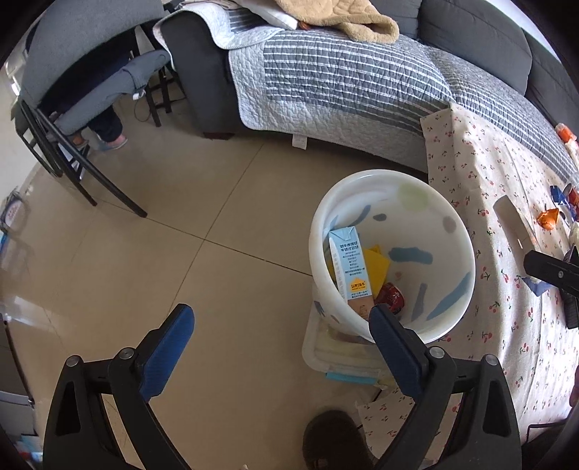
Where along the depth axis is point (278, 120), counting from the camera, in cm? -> Somewhere near 56.0 cm.
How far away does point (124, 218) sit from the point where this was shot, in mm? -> 637 mm from the camera.
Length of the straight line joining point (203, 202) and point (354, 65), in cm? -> It comes to 55.5 cm.
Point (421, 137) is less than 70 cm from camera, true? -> yes
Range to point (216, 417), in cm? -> I'd say 37.8 cm.
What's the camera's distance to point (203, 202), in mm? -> 634 mm.
